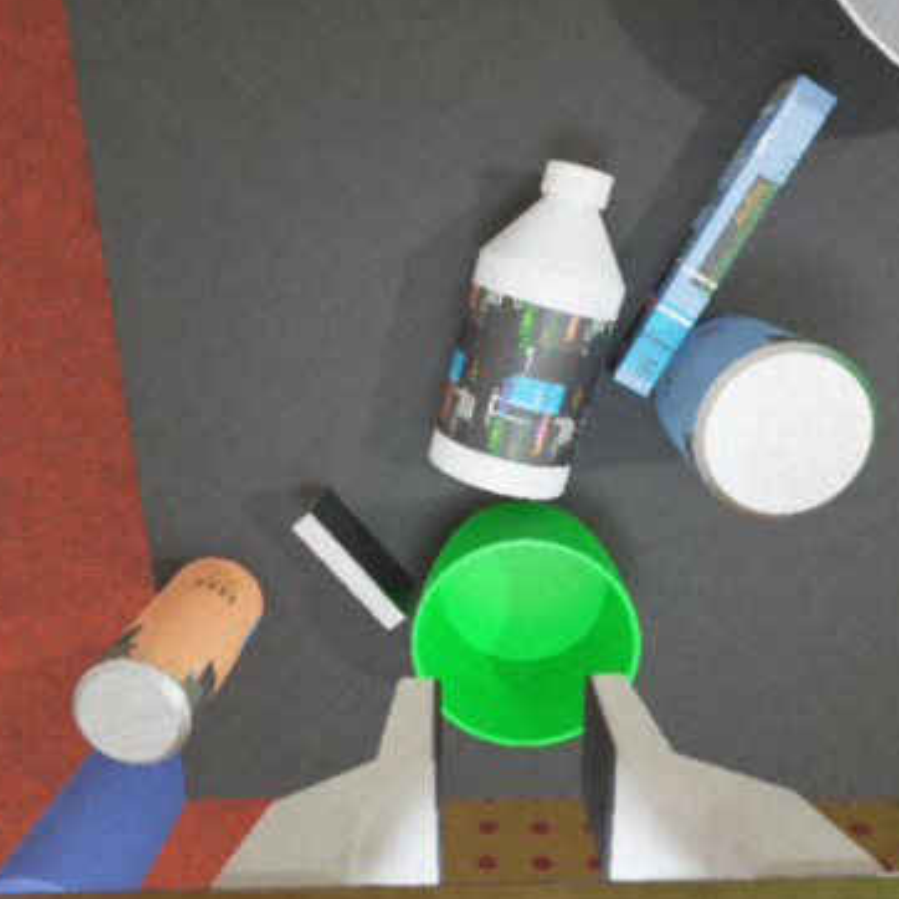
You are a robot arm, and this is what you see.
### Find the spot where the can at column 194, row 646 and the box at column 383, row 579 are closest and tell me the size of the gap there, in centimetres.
5.7 centimetres

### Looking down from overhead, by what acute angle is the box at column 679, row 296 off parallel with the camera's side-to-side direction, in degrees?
61°

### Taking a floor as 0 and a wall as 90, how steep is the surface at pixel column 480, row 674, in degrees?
84°

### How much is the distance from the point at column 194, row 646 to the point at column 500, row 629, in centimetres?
17.3 centimetres

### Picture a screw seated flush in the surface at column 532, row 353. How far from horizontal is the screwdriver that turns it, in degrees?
89°

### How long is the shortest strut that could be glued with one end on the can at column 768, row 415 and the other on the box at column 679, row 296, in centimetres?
0.4 centimetres

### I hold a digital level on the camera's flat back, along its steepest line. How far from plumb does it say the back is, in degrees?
76°

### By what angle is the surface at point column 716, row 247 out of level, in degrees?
1°

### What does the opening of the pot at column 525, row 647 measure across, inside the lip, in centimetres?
10.4 centimetres

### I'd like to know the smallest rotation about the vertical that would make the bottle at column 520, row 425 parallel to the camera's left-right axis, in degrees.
76°

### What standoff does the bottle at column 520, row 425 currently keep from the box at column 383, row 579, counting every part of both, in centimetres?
6.3 centimetres

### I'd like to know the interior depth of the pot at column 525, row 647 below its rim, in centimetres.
7.6 centimetres

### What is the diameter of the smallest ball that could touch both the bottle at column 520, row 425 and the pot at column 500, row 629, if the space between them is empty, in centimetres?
1.4 centimetres

